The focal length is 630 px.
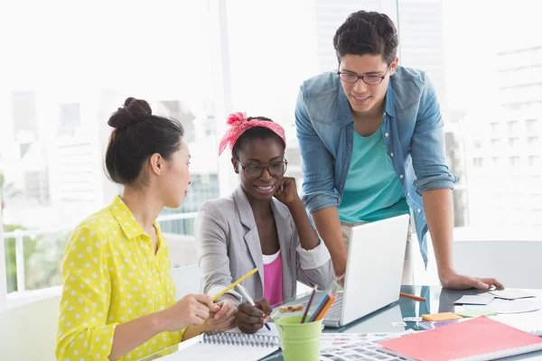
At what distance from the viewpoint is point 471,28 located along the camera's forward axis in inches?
143

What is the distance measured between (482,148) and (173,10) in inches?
92.0

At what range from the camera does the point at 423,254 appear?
2.22 metres

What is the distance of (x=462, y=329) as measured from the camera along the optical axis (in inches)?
50.3

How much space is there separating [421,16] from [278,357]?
2.97 m

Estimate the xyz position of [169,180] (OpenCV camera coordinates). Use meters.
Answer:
(-0.26, 0.00, 1.59)

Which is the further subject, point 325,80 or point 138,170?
point 325,80

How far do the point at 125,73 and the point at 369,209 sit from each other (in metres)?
2.83

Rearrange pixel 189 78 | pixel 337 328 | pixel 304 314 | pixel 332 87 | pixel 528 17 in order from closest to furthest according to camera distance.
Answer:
1. pixel 304 314
2. pixel 337 328
3. pixel 332 87
4. pixel 528 17
5. pixel 189 78

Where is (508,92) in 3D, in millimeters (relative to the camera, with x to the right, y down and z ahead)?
(1365, -507, 3629)

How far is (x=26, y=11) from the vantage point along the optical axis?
13.0 feet

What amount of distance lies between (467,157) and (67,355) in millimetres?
3057

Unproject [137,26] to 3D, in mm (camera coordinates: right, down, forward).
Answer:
(-936, -1082, 4430)

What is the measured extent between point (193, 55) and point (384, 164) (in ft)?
9.21

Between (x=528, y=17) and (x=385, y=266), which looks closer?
(x=385, y=266)

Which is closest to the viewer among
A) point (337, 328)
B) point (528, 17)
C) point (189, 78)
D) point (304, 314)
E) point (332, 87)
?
point (304, 314)

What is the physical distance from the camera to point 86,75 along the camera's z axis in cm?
430

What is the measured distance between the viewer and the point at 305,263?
1.97 m

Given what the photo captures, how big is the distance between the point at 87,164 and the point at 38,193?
39 centimetres

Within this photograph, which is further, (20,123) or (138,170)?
(20,123)

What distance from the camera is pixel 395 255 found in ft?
5.17

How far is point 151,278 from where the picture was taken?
4.99 feet

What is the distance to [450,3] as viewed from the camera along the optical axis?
366 cm
